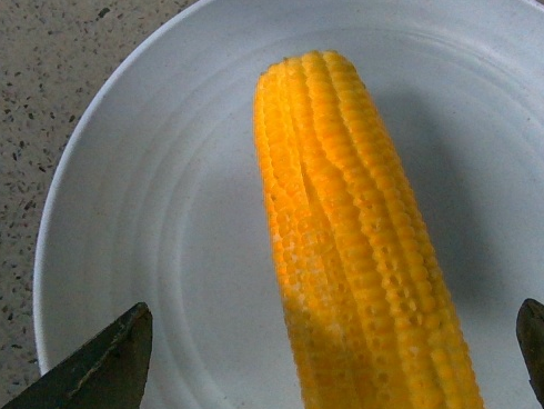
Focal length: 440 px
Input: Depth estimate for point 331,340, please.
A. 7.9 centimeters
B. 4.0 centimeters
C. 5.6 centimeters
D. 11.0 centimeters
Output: D
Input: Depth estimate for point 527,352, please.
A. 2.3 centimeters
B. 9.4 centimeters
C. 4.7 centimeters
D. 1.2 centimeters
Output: B
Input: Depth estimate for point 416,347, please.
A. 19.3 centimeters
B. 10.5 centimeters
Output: B
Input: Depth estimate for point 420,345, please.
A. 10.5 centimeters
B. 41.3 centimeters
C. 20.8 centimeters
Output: A
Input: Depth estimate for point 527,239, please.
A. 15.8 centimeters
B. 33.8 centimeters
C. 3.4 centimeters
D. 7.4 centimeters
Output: A
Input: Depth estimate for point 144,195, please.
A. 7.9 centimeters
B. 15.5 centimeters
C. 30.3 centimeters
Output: B
